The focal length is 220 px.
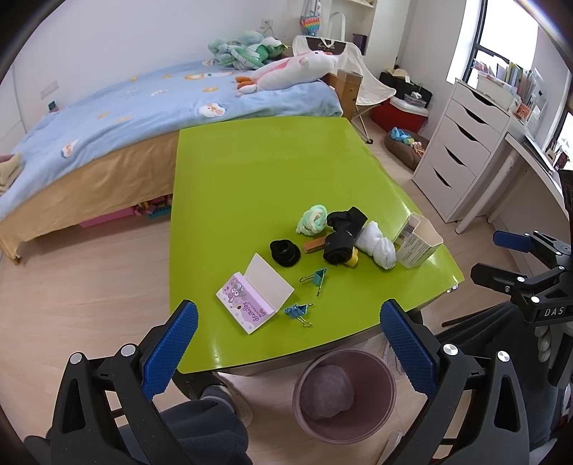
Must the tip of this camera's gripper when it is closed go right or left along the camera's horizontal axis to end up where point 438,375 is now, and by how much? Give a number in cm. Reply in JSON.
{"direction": "right", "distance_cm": 5.5}

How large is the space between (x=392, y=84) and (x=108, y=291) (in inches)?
84.85

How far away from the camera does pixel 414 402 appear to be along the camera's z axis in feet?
1.561

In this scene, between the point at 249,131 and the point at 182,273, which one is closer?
the point at 182,273

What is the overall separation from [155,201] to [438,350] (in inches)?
38.49

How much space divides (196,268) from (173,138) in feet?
1.539

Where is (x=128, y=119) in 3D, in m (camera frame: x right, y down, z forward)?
(-0.506, -0.386, 0.472)

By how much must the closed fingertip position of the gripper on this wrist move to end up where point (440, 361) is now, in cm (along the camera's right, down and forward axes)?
(5.8, 1.1, -7.1)

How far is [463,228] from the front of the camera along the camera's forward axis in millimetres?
885

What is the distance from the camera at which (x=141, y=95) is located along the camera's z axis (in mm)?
722

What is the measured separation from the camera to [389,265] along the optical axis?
28.3 cm

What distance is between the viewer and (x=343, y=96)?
57.6 centimetres

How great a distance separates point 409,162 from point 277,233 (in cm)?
125.9

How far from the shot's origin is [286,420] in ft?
1.468

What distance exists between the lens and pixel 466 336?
11.42 inches

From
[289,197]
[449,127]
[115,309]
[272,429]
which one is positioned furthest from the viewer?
[449,127]

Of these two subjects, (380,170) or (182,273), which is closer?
(182,273)

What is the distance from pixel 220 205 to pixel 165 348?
0.300 meters

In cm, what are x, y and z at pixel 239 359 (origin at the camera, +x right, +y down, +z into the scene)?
(-5.5, 13.0, 21.6)

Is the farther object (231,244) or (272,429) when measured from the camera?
(272,429)

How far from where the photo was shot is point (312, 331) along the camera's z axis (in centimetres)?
24.3

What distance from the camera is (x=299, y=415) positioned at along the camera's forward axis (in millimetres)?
307

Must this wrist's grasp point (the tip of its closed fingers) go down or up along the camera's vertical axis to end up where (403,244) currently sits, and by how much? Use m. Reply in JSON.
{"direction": "up", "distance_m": 0.032}

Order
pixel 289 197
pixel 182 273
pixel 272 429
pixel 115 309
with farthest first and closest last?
pixel 115 309
pixel 272 429
pixel 289 197
pixel 182 273

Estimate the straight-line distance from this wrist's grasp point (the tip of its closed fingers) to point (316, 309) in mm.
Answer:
142

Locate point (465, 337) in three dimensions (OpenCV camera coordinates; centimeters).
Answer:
(33.5, 18.2, 28.9)

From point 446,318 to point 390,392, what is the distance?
51.0 cm
